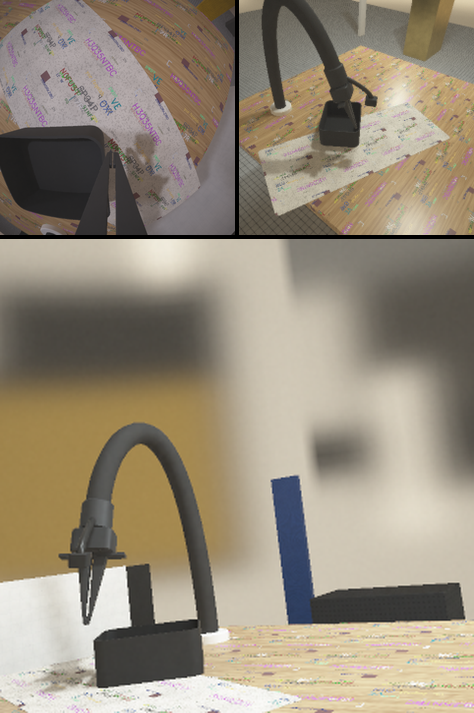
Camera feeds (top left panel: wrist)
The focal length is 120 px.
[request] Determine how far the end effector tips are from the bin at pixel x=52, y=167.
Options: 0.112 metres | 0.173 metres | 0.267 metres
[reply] 0.173 metres
